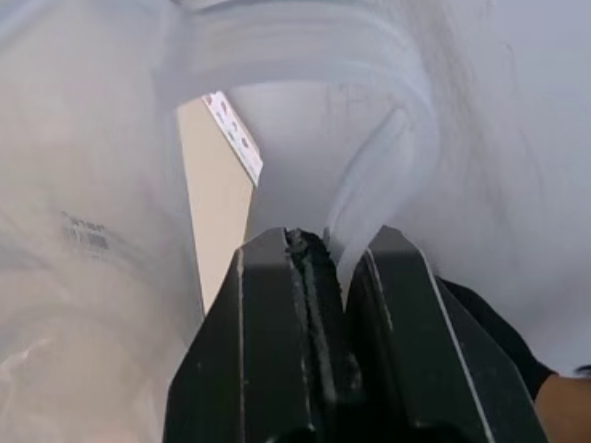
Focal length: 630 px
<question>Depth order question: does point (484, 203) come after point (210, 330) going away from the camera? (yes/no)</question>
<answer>yes</answer>
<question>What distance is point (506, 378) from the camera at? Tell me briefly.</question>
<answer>The depth is 6.4 cm.</answer>
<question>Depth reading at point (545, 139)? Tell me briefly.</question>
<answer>Point (545, 139) sits about 80.7 cm away.</answer>
